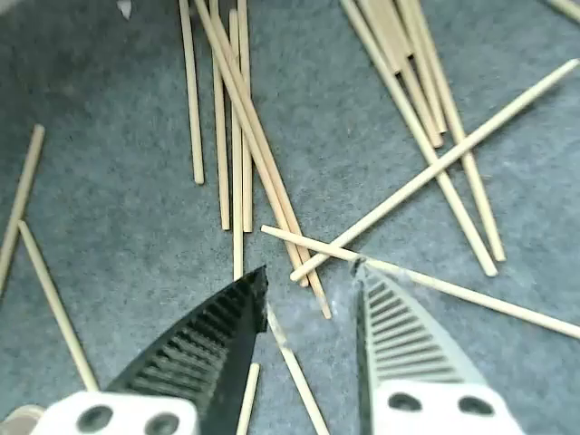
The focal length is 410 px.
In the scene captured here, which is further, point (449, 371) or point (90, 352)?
point (90, 352)

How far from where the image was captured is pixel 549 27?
0.706ft

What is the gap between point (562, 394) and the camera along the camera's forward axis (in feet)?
0.710

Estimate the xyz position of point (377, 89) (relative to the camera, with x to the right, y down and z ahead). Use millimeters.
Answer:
(52, -67, 226)

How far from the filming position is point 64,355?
237mm

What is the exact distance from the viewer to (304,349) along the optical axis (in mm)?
232

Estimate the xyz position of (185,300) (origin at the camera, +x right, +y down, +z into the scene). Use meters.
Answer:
(-0.055, 0.050, 0.232)

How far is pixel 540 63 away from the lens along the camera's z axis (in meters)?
0.215

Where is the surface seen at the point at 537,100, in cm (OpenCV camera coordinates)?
(13.4, -5.9, 21.7)

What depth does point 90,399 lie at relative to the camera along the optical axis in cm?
7.6

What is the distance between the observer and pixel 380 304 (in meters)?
0.108

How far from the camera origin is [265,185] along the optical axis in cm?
22.2

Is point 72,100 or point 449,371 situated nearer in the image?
point 449,371

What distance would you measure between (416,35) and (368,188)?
0.086 m

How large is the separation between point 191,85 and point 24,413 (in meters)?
0.208

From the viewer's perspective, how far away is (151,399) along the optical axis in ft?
0.248

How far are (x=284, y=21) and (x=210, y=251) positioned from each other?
0.133 metres

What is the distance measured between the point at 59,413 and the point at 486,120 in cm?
22.2

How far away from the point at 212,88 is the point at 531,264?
7.78 inches

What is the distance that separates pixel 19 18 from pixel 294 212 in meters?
0.201

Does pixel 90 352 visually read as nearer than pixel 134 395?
No
